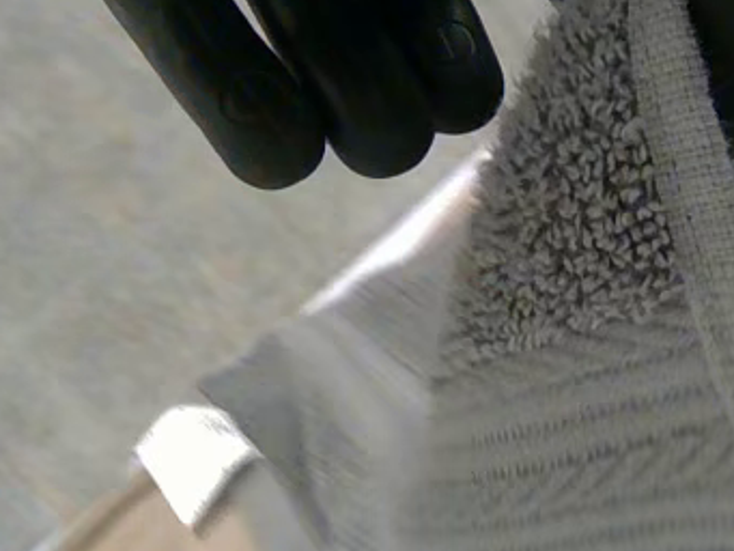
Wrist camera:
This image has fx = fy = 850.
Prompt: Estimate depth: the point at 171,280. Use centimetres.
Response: About 61.6 cm.

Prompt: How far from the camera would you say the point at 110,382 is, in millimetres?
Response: Its depth is about 628 mm.

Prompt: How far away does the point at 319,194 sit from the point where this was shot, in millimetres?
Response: Close to 615 mm.

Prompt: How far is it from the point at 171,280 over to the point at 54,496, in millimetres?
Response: My estimate is 174 mm.

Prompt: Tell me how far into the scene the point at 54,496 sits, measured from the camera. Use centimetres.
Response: Close to 64.4 cm.

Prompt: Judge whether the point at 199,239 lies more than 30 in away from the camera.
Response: Nope.

